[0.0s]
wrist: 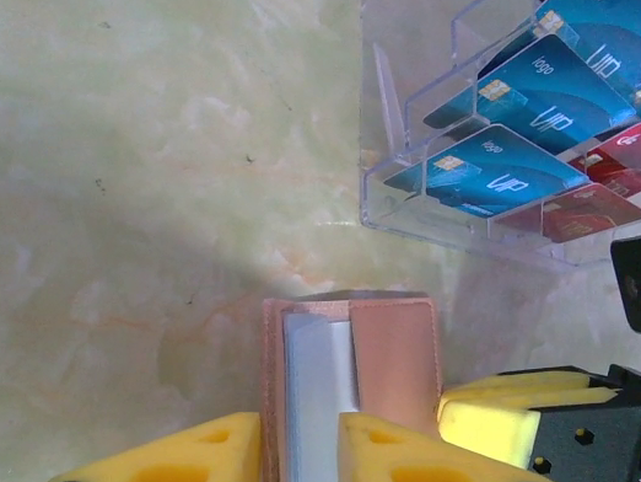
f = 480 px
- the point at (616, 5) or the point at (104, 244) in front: the point at (104, 244)
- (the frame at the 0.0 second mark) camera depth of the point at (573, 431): 169 millimeters
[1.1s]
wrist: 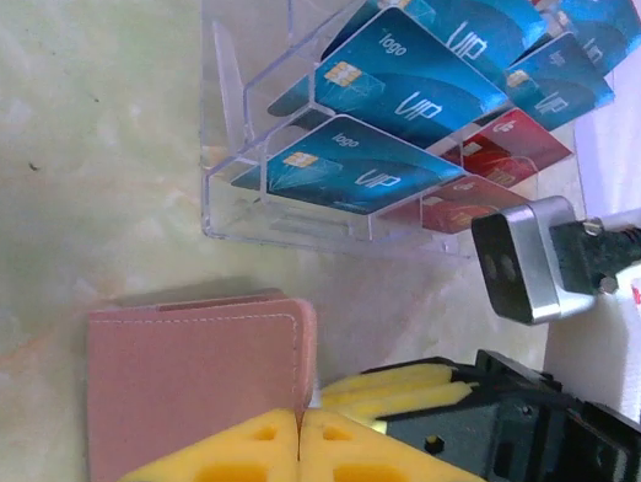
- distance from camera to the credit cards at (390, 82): 168 millimeters
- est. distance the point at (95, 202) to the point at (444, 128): 142 millimeters
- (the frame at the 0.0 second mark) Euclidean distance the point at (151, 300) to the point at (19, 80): 68 millimeters
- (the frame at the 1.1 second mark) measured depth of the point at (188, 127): 170 millimeters
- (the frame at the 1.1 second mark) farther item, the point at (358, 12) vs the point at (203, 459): the point at (358, 12)
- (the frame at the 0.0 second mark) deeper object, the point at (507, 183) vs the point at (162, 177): the point at (507, 183)
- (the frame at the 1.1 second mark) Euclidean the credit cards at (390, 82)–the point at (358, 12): 33 millimeters
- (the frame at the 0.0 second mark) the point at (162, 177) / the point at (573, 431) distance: 162 millimeters
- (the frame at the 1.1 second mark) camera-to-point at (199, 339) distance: 106 millimeters
